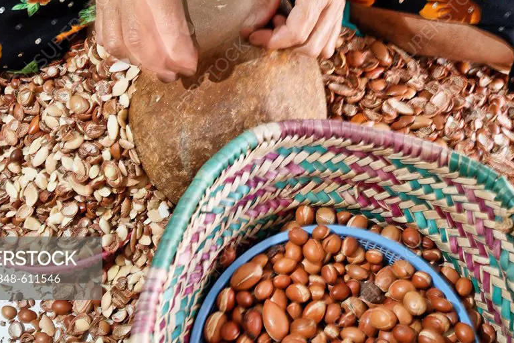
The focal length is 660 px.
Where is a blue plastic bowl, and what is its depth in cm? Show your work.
Pixel: (365, 242)
Edges: (215, 283), (441, 275)
Size in the image = sqrt((441 - 215)**2 + (283 - 275)**2) = 226 px
Physical size ~ 17.5 cm
Distance = focal length * physical size / size in the image = 660 * 17.5 / 226 = 51.1 cm
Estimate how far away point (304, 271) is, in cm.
51.4
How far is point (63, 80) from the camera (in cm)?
66.2
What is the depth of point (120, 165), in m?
0.592
